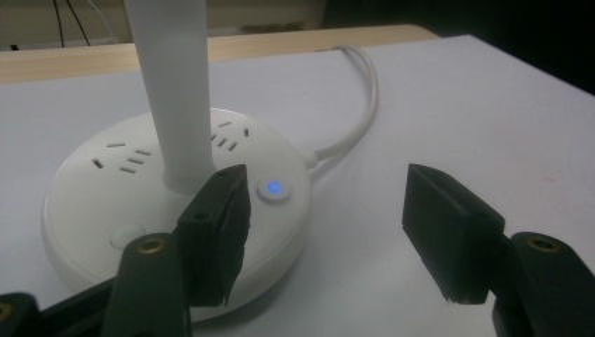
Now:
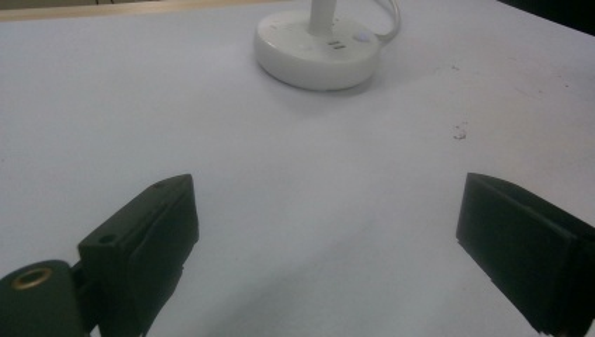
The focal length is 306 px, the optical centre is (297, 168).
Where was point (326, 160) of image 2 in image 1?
out of view
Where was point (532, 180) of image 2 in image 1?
out of view
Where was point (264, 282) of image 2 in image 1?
out of view
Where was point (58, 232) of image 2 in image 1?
out of view
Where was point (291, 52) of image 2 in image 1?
[82, 260]
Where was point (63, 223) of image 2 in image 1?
out of view
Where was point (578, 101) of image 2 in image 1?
out of view
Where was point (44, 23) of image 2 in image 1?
out of view
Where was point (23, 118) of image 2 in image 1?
out of view
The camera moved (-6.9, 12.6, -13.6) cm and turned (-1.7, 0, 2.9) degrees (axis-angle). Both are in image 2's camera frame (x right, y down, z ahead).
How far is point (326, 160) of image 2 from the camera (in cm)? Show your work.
In image 1: out of view, so can't triangulate
Depth ≈ 20.4 cm
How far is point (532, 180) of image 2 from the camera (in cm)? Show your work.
In image 1: out of view, so can't triangulate
Depth ≈ 21.6 cm
